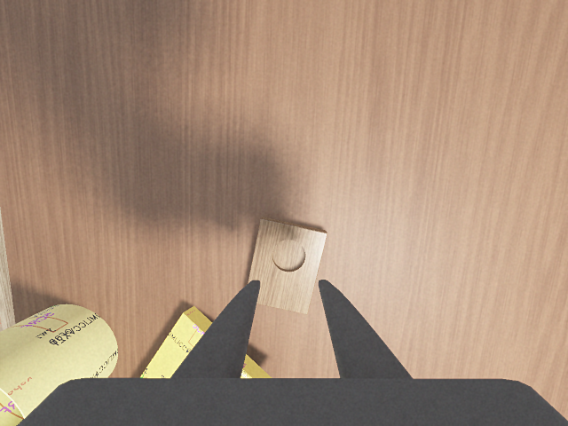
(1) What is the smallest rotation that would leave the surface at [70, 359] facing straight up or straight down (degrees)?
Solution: 88°
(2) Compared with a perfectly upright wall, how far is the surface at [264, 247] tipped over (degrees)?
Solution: 90°
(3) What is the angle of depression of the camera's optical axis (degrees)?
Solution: 81°
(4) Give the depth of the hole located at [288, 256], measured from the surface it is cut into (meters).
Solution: 0.005 meters
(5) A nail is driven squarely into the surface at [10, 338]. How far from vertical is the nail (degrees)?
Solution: 89°
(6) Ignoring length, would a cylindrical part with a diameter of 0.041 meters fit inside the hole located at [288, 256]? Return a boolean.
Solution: False
